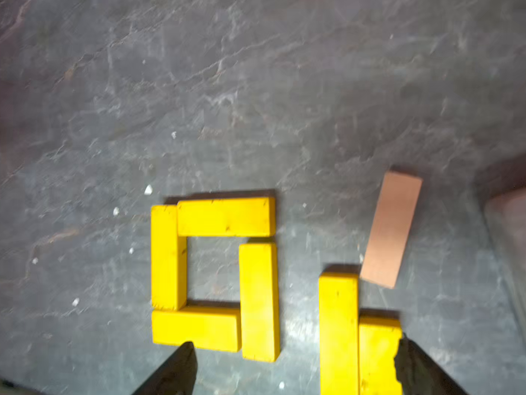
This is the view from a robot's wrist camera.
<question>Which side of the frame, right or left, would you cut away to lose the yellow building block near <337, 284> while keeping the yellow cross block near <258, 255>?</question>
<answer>right</answer>
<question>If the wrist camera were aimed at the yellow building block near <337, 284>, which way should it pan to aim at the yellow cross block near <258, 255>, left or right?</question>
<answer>left</answer>
